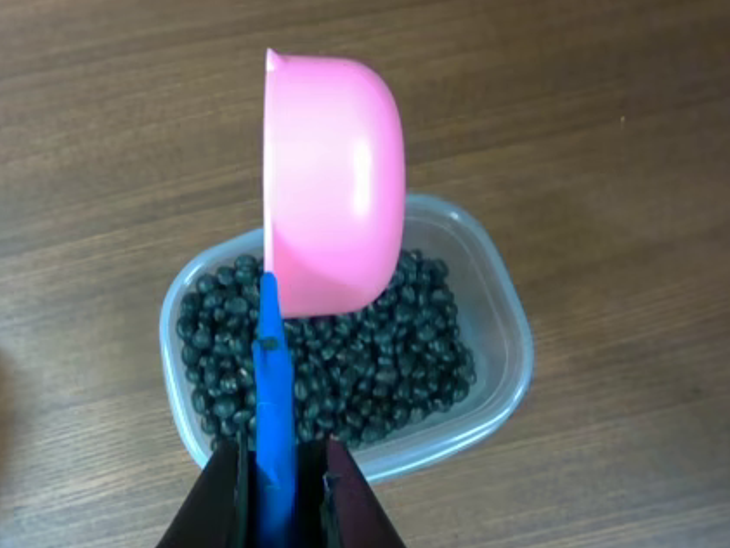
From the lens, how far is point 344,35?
38.6 centimetres

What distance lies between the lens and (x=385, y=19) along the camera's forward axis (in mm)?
392

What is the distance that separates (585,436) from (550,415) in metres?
0.020

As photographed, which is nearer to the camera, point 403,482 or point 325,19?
point 403,482

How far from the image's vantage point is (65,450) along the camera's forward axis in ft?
0.958

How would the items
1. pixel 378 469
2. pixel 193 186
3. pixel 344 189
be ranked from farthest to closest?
1. pixel 193 186
2. pixel 378 469
3. pixel 344 189

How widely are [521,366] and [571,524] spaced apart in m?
0.111

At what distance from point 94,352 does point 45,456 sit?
2.42 inches

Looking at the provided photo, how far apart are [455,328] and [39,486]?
24.0 centimetres

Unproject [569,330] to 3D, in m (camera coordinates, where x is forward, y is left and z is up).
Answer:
(0.339, -0.114, -0.032)

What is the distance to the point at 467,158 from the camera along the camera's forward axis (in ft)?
1.201

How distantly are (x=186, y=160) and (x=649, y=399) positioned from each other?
0.304m

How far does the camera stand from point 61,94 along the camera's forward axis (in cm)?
35.4

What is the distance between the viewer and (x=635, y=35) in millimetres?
404

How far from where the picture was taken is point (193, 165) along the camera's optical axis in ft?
1.142

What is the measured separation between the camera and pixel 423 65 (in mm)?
384

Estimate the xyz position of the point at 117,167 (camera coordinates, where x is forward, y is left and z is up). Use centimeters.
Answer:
(34.3, 16.0, 6.9)

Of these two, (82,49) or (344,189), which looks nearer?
(344,189)

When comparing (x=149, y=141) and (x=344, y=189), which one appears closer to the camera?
(x=344, y=189)

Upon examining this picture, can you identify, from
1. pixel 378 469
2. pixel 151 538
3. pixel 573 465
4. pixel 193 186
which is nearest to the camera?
pixel 378 469

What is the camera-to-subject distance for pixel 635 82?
15.48 inches

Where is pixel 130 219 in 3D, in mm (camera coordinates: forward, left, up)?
(334, 146, 34)

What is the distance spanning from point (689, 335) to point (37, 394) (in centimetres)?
37.2
